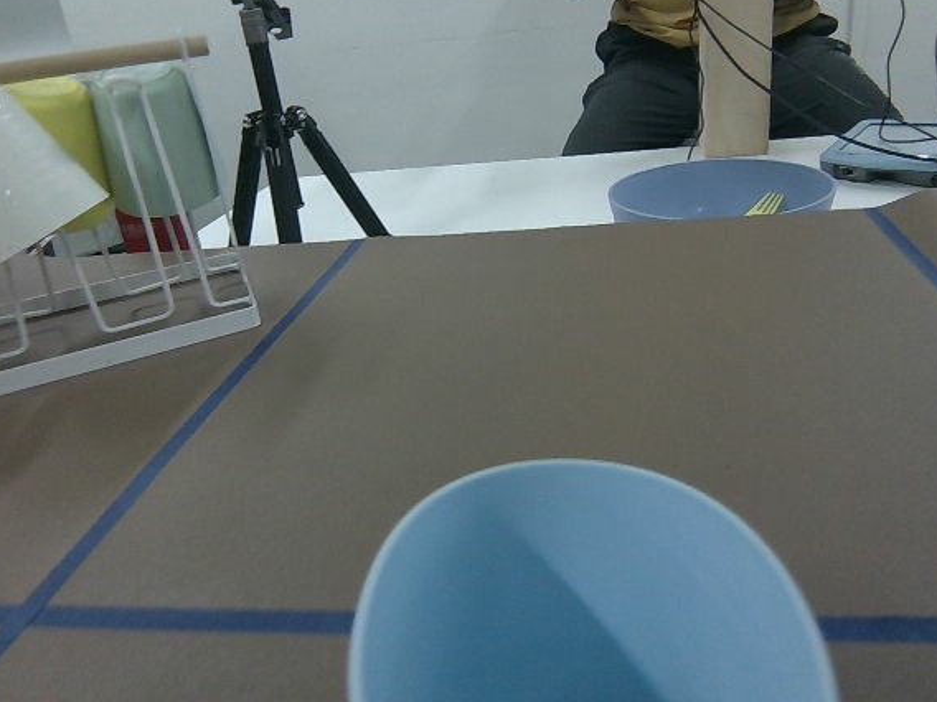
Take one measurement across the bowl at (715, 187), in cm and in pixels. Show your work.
True size ~ 19.8 cm
Edge pixels: (609, 195), (834, 180)
Size in pixels = sqrt((834 - 609)**2 + (195 - 180)**2) = 225 px
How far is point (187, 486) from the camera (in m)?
0.341
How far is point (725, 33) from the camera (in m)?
1.086
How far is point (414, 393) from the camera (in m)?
0.396
